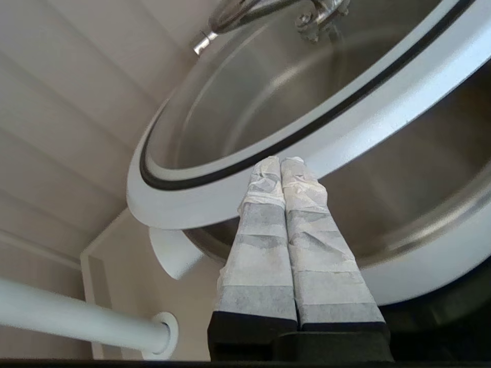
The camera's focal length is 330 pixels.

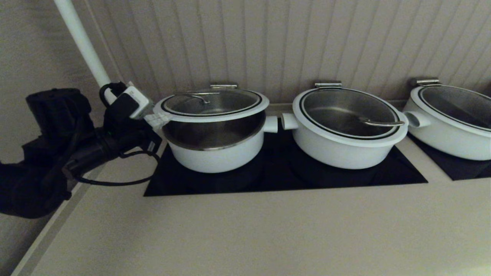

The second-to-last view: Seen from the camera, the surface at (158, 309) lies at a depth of 404 mm.
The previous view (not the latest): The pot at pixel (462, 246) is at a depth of 197 mm.
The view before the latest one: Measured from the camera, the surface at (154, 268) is 443 mm away.
